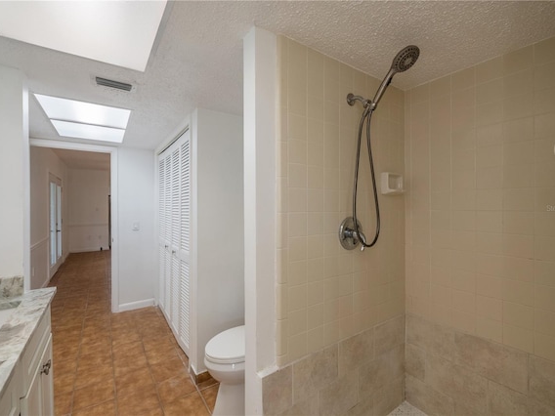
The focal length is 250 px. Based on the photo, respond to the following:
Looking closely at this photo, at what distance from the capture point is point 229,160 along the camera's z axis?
2.11m

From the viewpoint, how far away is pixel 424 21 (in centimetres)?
110

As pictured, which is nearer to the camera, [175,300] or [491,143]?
[491,143]

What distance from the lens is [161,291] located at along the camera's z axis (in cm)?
307

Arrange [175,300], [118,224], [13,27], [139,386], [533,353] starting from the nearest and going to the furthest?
1. [13,27]
2. [533,353]
3. [139,386]
4. [175,300]
5. [118,224]

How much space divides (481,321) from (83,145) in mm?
3967

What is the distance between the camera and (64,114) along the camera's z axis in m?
2.05

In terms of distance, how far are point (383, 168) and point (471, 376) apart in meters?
1.26

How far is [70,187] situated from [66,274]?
122 inches

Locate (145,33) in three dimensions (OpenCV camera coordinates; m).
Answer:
(-0.60, -0.79, 1.13)

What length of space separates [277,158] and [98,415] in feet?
6.64

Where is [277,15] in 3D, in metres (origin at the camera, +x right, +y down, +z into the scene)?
(0.00, -0.79, 1.04)

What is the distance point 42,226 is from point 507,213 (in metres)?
5.49

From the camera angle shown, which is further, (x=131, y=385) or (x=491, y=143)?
(x=131, y=385)

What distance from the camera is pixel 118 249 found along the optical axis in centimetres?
316

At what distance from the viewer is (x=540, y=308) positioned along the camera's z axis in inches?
49.4

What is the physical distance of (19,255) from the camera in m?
1.30

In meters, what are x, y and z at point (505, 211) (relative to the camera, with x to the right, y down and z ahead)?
(1.17, 0.02, 1.35)

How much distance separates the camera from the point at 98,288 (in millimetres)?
3939

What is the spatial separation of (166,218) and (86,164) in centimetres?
476

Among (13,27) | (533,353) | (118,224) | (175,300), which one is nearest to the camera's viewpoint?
(13,27)

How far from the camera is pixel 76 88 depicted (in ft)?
5.23

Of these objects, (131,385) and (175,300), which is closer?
(131,385)
